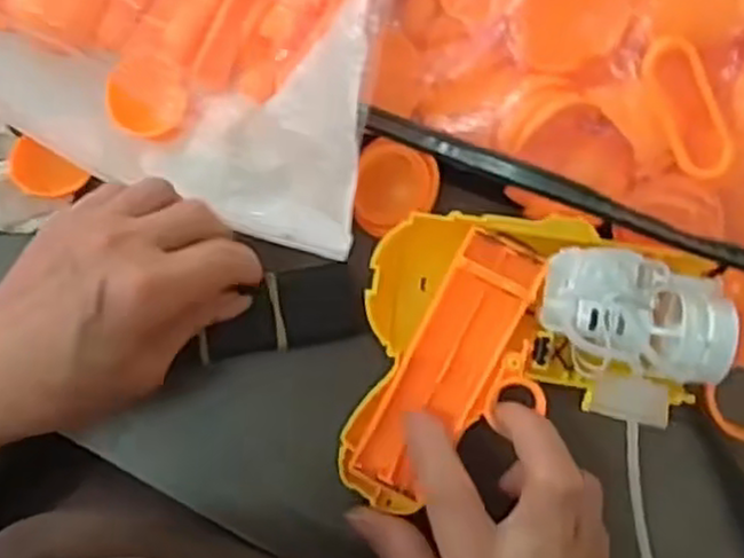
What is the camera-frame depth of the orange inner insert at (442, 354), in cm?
33.1
